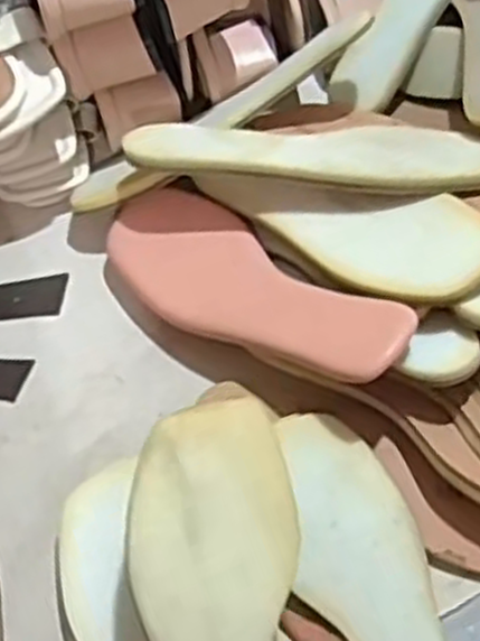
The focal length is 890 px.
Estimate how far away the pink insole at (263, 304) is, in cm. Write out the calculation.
Opposite edges: (114, 219), (389, 369)
Real size ≈ 19.9 cm
Size in the image = √((389 - 114)² + (369 - 219)²) = 313 px
Depth = focal length × real size / size in the image = 890 × 19.9 / 313 = 56.6 cm
